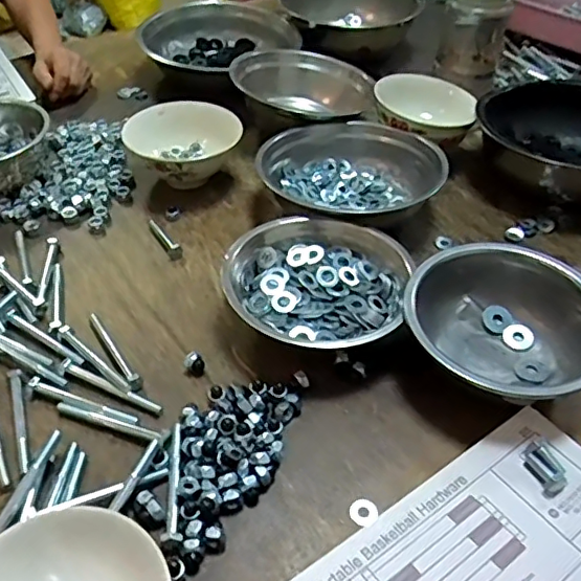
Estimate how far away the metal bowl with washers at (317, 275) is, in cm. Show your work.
Endpoints: (220, 273), (412, 273)
Real size ≈ 18.9 cm
Size in the image = 412 − 220 = 192 px
Focal length ≈ 590 px
Distance = focal length × real size / size in the image = 590 × 18.9 / 192 = 58.1 cm
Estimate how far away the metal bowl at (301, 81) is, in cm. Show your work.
Endpoints: (229, 67), (373, 102)
Real size ≈ 21.5 cm
Size in the image = √((373 − 229)² + (102 − 67)²) = 148 px
Distance = focal length × real size / size in the image = 590 × 21.5 / 148 = 85.7 cm
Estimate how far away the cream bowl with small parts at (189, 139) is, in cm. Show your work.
Endpoints: (121, 136), (242, 136)
Real size ≈ 15.4 cm
Size in the image = 242 − 121 = 121 px
Distance = focal length × real size / size in the image = 590 × 15.4 / 121 = 75.1 cm
